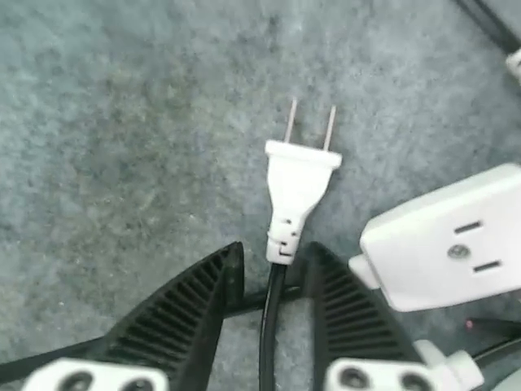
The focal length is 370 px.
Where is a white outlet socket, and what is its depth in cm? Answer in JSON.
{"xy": [452, 241], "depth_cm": 10.3}
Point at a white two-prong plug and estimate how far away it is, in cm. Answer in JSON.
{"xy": [296, 175], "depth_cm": 11.5}
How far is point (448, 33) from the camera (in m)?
0.120
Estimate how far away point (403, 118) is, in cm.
12.3
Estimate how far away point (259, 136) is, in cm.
12.6
